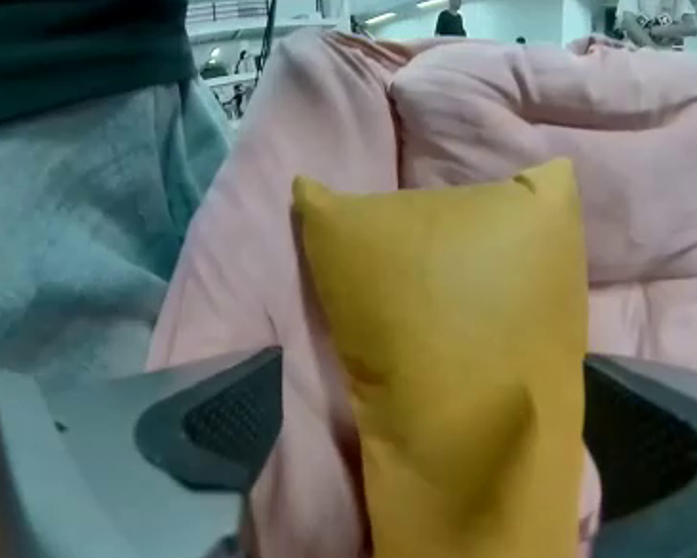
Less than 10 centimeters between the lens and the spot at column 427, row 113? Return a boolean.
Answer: false
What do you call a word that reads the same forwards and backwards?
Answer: It is called a palindrome.
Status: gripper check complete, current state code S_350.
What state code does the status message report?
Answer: The state code reported is S_350.
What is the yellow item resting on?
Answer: A pink padded seat
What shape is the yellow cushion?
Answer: It is roughly rectangular, with pointed corners at the top.
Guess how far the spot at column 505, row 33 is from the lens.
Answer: approx. 331.5 centimeters
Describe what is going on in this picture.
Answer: A gripper with dark, textured pads reaches toward a yellow cushion on a pink padded seat. Someone in light blue-grey trousers and a dark top stands close by on the left. Behind the seat is a bright indoor space with other people in it.
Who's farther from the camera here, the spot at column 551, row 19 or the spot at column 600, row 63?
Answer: the spot at column 551, row 19
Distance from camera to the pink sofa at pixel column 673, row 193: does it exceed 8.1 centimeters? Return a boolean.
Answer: true
